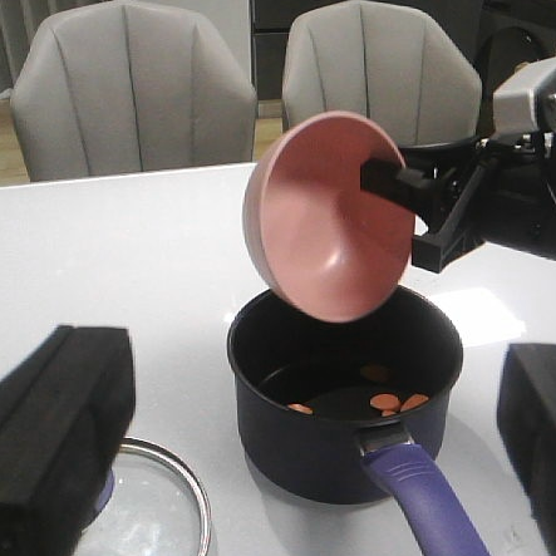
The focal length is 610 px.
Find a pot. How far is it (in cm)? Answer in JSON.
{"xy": [343, 453], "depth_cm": 38.8}
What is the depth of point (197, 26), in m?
1.30
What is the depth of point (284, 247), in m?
0.40
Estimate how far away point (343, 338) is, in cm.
53.3
